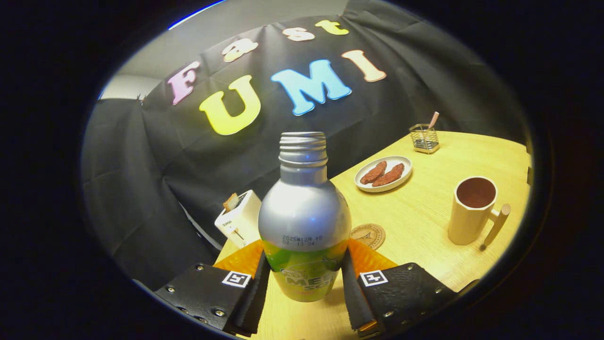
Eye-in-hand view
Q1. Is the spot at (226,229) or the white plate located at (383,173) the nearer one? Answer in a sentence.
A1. Looking at the spot at (226,229) and the white plate located at (383,173), the camera sits closer to the spot at (226,229).

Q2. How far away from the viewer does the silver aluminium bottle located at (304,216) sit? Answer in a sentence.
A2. The camera is separated from the silver aluminium bottle located at (304,216) by 0.079 m.

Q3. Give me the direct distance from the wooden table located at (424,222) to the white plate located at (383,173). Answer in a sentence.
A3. Taking depth into account, the wooden table located at (424,222) and the white plate located at (383,173) are 0.281 m apart.

